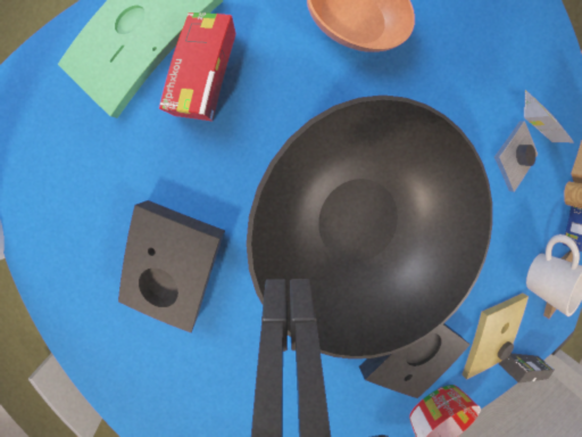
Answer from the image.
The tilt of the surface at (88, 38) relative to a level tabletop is 0 degrees.
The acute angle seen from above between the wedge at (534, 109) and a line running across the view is 13 degrees.
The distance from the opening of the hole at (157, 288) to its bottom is 0.6 in.
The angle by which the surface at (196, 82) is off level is 0 degrees.
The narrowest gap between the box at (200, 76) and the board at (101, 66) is 0.2 in.
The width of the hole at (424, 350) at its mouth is 1.9 in.
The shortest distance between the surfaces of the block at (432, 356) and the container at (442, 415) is 1.9 in.
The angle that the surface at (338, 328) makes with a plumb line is 23 degrees.
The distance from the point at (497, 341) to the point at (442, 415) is 5.3 in.
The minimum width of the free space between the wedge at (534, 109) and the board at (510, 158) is 0.6 in.
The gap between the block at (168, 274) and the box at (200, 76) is 3.0 in.
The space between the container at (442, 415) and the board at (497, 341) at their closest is 0.8 in.
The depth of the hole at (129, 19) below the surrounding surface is 0.2 in.
